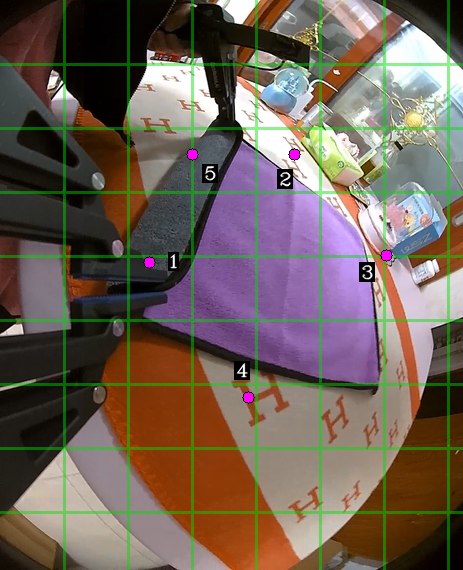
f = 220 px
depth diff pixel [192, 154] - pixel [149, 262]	7.4 cm
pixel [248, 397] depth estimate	16.4 cm
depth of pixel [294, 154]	36.3 cm
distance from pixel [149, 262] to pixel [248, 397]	13.2 cm
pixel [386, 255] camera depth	40.6 cm
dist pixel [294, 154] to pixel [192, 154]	27.0 cm
